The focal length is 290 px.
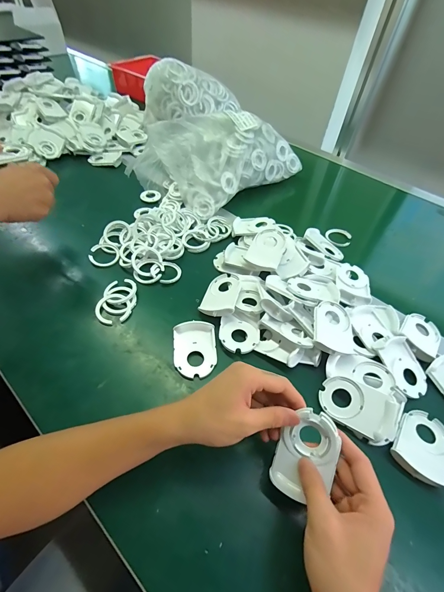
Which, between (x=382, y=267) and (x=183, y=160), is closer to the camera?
(x=183, y=160)

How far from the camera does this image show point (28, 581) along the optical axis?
1.271 feet

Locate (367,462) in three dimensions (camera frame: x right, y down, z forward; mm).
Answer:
(133, 152, 268)

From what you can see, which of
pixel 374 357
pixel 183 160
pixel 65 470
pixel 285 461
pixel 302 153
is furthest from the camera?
pixel 302 153

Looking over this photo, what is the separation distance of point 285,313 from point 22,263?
0.486 metres

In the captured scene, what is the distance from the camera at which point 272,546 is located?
283 mm

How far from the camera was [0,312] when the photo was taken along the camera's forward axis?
1.577 ft

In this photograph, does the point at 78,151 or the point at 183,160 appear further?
the point at 78,151

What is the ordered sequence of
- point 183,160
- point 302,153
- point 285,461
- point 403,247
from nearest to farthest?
point 285,461 → point 183,160 → point 302,153 → point 403,247

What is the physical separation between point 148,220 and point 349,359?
0.428 m

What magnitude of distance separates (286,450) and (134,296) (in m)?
0.307

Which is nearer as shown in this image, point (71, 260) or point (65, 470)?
point (65, 470)

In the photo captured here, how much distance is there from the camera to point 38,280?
0.538m

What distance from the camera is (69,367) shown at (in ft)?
1.260

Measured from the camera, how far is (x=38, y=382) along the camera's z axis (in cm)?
36.4

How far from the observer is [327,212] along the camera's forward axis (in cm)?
211.3

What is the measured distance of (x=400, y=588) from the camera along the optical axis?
0.895ft

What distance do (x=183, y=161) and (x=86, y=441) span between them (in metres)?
0.540

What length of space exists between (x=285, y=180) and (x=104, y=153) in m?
0.481

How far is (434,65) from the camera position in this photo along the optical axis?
1713 mm

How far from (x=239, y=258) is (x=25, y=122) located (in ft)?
2.407

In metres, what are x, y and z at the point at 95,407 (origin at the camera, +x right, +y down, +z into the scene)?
(-0.154, 0.136, 0.357)

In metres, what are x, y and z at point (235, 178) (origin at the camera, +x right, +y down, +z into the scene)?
(0.028, -0.253, 0.630)
